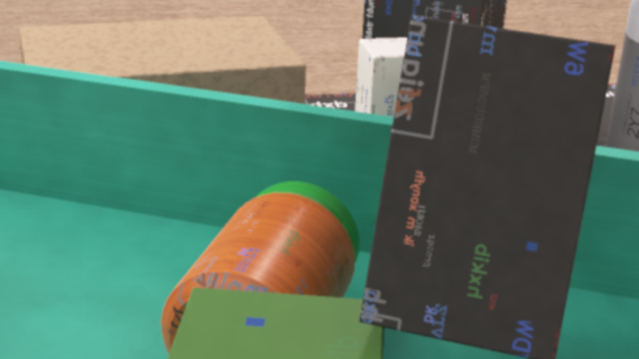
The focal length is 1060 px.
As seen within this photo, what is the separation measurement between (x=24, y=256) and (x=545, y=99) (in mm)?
318

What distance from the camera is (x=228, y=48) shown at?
656mm

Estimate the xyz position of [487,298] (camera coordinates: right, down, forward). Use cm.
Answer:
(4.8, 3.4, 30.4)

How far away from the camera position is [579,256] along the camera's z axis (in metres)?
0.512

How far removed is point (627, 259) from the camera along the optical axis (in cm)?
50.5

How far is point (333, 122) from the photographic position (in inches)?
20.46

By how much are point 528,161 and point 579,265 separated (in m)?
0.230

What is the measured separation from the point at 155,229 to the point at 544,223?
0.300 metres

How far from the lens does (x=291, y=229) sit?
43.7cm

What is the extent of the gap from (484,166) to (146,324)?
225 millimetres

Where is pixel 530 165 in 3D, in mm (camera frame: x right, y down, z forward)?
(60, -4, 299)

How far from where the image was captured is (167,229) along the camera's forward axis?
559 millimetres

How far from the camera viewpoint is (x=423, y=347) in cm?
46.7

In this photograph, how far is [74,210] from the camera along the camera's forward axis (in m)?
0.574

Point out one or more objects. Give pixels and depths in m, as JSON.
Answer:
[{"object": "box", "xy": [485, 186], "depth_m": 0.302}]
